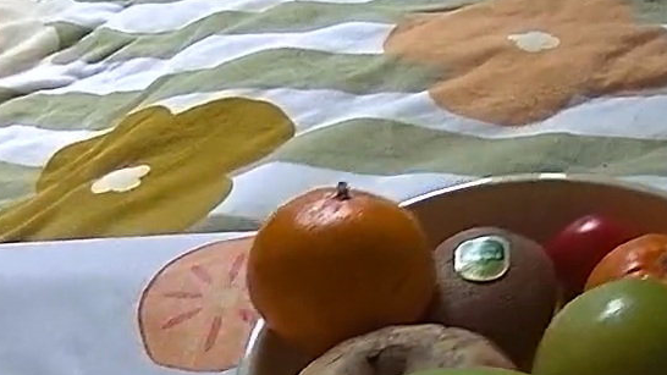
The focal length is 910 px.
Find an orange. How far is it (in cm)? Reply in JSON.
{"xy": [341, 260], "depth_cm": 27.3}
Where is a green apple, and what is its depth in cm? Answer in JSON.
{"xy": [633, 348], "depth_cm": 23.7}
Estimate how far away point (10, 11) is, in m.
1.041
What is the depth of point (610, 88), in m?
0.805
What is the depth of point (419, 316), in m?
0.288
